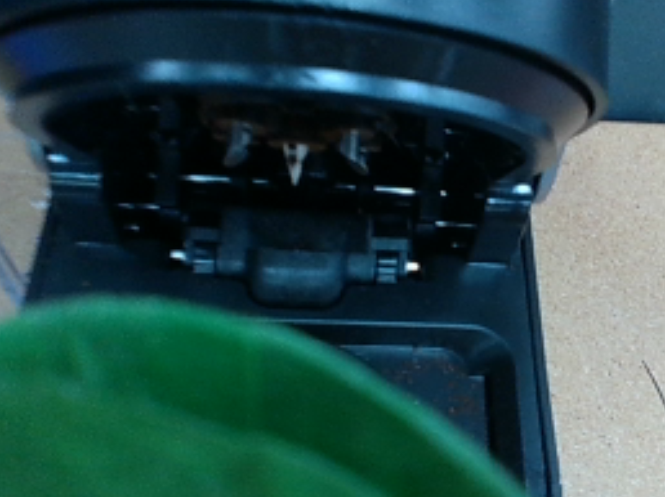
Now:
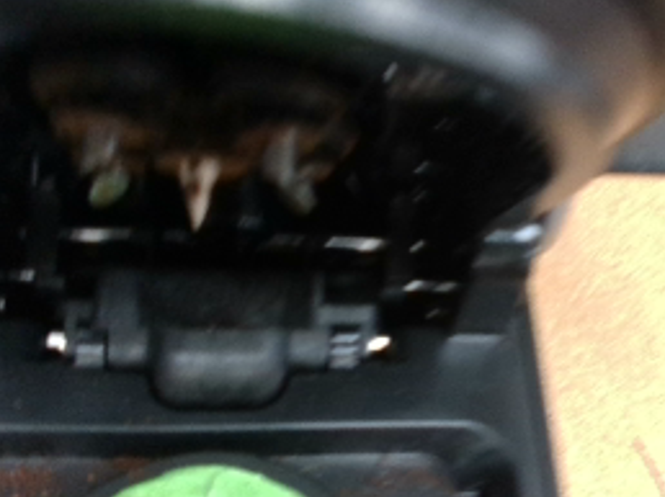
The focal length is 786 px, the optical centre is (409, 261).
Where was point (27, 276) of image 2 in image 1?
[153, 207]
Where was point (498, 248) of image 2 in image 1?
[503, 198]
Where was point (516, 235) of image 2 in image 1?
[515, 190]
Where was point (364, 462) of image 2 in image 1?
[401, 352]
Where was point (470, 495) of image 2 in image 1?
[478, 378]
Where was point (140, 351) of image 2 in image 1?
[240, 264]
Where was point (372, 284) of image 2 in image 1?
[409, 220]
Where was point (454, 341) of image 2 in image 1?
[470, 266]
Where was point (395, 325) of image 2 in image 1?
[426, 253]
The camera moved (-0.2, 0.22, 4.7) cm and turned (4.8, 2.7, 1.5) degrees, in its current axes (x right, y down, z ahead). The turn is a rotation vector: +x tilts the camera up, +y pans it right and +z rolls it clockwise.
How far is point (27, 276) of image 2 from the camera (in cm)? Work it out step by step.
In image 1: (153, 207)
Lens distortion: small
Corrected for the turn = (153, 207) rotated by (-4.8, -2.7, -1.5) degrees = (111, 280)
Parallax in x = 111 - 27 = 84 px
Pixels from centre = 111 - 409 = -298 px
Depth = (focal length * move right - pixels from centre * move ahead) / parallax = (786 * (-0.2) - (-298) * 4.7) / 84 = (-157.2 - (-1400.6)) / 84 = 1243.4 / 84 = 14.8 cm
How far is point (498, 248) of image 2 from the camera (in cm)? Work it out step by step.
In image 1: (503, 198)
Lens distortion: small
Corrected for the turn = (503, 198) rotated by (-4.8, -2.7, -1.5) degrees = (465, 262)
Parallax in x = 465 - 498 = -33 px
Pixels from centre = 465 - 409 = 56 px
Depth = (focal length * move right - pixels from centre * move ahead) / parallax = (786 * (-0.2) - 56 * 4.7) / (-33) = (-157.2 - 263.2) / (-33) = -420.4 / (-33) = 12.7 cm
